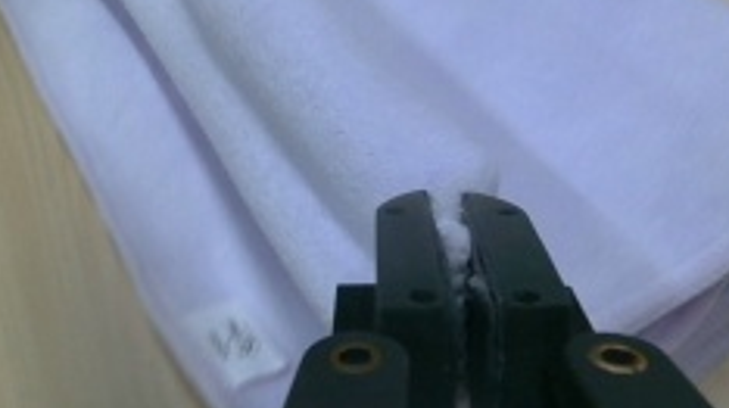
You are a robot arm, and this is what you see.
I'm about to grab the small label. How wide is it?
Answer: Roughly 0.6 in.
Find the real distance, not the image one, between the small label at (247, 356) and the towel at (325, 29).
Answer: Roughly 3.6 in in a straight line.
